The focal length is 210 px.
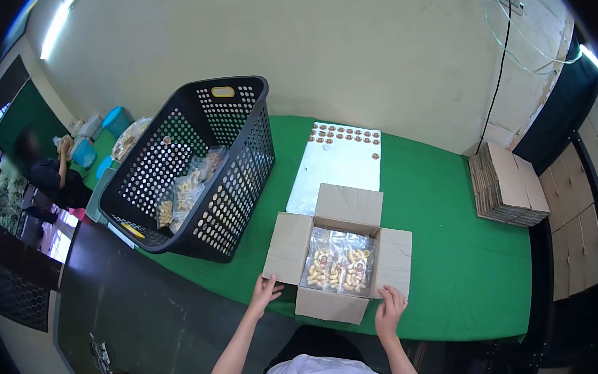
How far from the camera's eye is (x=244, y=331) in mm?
397

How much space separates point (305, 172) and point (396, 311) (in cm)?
58.1

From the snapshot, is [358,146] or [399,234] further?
[358,146]

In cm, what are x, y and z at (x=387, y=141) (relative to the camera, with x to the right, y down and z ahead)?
(39.1, -20.3, 87.2)

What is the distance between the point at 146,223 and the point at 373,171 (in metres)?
0.869

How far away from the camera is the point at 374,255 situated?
57.1 centimetres

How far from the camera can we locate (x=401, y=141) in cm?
87.2

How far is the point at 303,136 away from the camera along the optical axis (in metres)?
0.907

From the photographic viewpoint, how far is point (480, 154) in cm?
72.7

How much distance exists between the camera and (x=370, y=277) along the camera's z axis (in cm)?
53.7

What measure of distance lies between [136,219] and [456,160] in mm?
1352

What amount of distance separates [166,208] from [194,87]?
18.66 inches

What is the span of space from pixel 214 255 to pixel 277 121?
660 mm

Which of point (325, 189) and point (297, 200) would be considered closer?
point (325, 189)

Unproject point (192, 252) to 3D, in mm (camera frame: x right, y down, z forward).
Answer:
(-241, 144, 422)

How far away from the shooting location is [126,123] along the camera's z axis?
1.270 metres

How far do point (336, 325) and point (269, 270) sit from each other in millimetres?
258

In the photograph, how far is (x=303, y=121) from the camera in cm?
94.6

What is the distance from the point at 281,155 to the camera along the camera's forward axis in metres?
0.868

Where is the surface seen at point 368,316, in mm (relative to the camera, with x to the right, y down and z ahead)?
(191, 351, 486)

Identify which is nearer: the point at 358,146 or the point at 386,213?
the point at 386,213

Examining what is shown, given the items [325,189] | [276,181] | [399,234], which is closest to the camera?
[399,234]

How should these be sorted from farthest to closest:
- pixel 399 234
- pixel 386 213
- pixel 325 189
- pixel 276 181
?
pixel 276 181 > pixel 386 213 > pixel 325 189 > pixel 399 234
